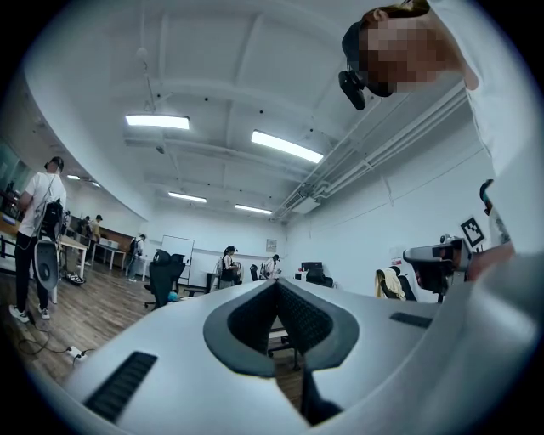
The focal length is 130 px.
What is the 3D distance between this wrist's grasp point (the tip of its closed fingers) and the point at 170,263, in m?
1.88

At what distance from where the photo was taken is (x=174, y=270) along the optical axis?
1.88 meters

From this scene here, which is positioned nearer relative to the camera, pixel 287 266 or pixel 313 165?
pixel 313 165

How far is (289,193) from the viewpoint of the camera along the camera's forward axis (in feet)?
14.49

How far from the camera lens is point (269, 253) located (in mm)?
5416

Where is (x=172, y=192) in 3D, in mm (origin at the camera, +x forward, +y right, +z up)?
(3390, -3170, 719)

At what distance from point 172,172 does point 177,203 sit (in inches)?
69.28

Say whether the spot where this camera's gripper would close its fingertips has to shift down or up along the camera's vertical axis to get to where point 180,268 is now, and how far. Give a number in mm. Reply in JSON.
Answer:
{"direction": "down", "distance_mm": 979}

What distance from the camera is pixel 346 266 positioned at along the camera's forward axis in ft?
8.58

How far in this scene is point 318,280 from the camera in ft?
5.02

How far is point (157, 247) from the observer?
12.683ft

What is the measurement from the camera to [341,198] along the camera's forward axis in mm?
3146

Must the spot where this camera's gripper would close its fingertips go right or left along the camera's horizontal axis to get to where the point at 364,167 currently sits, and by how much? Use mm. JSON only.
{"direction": "right", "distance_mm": 1750}

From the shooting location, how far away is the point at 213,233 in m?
4.88

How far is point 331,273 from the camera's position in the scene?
297.6 centimetres

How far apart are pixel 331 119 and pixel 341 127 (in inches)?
11.22

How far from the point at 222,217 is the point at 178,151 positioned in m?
3.14

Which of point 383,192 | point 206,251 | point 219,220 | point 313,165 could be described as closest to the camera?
point 383,192

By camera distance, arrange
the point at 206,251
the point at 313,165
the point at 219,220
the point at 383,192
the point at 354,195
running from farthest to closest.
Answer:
the point at 219,220, the point at 206,251, the point at 313,165, the point at 354,195, the point at 383,192

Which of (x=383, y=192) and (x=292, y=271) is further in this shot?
(x=292, y=271)

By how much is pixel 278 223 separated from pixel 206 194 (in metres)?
3.35

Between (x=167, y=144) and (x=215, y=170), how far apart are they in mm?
1468

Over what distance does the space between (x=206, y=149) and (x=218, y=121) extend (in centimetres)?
85.8

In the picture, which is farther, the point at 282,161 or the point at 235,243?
the point at 235,243

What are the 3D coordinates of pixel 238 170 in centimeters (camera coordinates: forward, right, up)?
(347.8, -101.3, 128.7)

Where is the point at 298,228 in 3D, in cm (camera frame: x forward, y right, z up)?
(498.9, 98.5, -54.5)

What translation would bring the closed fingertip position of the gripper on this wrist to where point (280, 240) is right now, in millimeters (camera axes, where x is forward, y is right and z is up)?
(5696, 316, -1089)
